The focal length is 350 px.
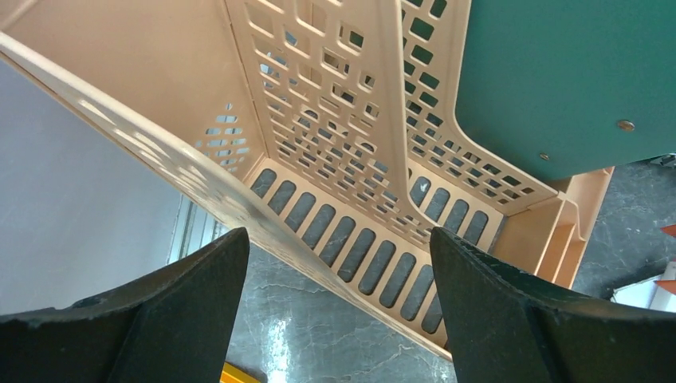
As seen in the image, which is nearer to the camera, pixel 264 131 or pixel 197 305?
pixel 197 305

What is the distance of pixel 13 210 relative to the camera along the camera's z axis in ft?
1.07

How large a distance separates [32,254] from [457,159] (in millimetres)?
403

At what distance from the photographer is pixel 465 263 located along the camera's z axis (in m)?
0.11

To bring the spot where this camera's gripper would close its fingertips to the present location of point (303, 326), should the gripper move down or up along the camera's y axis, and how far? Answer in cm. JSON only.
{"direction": "down", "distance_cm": 10.8}

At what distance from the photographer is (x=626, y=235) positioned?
0.38 meters

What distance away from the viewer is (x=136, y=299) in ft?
0.25

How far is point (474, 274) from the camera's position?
101 mm

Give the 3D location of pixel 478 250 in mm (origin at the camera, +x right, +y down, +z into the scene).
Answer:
(44, 19, 113)

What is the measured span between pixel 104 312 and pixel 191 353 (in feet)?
0.12

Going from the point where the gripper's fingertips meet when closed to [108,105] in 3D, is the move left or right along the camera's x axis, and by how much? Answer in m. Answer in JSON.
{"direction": "left", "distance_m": 0.068}

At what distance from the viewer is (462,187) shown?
36.1 centimetres

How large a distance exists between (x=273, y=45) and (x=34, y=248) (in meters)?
0.31

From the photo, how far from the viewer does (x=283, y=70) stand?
198 mm

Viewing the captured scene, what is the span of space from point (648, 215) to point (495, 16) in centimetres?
35.0

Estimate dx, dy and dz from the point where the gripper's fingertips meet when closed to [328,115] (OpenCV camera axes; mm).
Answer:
(-7, -65, 59)

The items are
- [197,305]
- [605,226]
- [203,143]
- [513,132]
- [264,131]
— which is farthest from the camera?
[605,226]

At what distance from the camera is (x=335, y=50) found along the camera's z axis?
0.15 m

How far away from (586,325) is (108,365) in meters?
0.08

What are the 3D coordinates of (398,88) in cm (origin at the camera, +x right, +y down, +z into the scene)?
(2.4, -4.6, 15.3)

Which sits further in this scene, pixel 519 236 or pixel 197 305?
pixel 519 236

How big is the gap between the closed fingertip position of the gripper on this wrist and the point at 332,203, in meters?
0.20

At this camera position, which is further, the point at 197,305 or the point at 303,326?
the point at 303,326

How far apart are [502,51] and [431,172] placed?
0.550 feet

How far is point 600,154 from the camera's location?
23.1cm

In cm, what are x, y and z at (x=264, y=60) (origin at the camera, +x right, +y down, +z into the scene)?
(-4.7, -7.8, 20.2)

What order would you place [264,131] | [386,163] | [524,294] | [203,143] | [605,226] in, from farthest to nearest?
[605,226] → [264,131] → [203,143] → [386,163] → [524,294]
